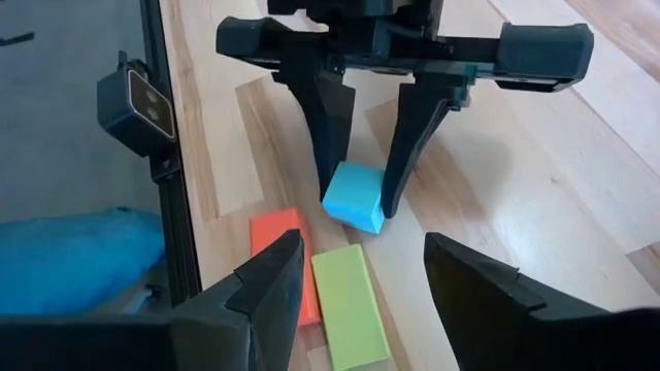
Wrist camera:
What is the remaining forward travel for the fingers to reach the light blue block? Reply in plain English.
I'd say 7.6 centimeters.
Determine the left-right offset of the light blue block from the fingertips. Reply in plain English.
I'd say 0.1 centimeters to the left.
